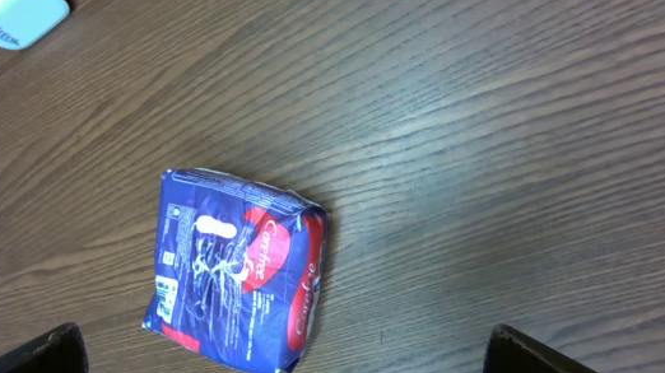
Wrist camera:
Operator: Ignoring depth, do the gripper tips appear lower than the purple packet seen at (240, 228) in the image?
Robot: Yes.
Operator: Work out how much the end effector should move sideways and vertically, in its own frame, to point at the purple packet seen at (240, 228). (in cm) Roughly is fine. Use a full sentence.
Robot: The sideways and vertical offset from the gripper's axis to the purple packet seen at (240, 228) is 3 centimeters left and 6 centimeters down.
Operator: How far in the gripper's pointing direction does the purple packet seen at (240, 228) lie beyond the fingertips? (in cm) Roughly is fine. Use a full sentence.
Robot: Only counting the approach direction, the purple packet is forward of the fingertip plane by 17 centimeters.
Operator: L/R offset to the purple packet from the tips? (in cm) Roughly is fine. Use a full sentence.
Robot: The sideways correction needed to align the end effector with the purple packet is 3 centimeters left.
